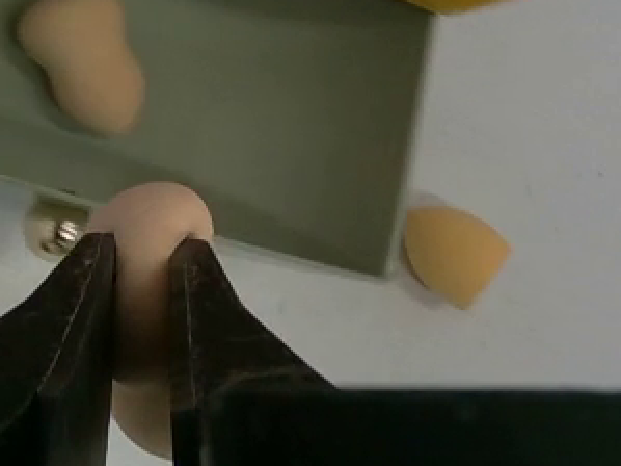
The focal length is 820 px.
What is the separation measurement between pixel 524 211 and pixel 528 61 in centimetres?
8.0

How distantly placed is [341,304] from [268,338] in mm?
291

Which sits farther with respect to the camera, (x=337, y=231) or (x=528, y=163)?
(x=528, y=163)

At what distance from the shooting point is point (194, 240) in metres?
0.141

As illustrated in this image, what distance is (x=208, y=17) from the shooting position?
0.323 meters

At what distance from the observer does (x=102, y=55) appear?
0.273 metres

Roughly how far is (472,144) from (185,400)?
369 mm

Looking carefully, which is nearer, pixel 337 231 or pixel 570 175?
pixel 337 231

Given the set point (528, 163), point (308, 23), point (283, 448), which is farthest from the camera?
point (528, 163)

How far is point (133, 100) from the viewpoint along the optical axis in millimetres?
290

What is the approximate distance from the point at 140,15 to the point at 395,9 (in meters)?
0.099

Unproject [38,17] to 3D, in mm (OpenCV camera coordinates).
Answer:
(-93, -74, 265)

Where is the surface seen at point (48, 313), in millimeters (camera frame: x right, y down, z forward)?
(-33, 10, 101)

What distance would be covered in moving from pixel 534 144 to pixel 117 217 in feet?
1.126

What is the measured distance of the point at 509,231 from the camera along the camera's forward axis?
0.441 m

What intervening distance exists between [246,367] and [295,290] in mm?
287

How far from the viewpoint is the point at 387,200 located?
0.956ft

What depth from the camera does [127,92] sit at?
0.934 feet

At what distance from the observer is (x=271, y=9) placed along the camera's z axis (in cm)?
32.5

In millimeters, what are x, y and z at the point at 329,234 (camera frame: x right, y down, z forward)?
(6, 0, 298)

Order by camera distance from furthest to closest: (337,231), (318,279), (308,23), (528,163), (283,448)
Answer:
(528,163)
(318,279)
(308,23)
(337,231)
(283,448)

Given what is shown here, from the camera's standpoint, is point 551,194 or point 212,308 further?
point 551,194

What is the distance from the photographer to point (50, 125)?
294mm
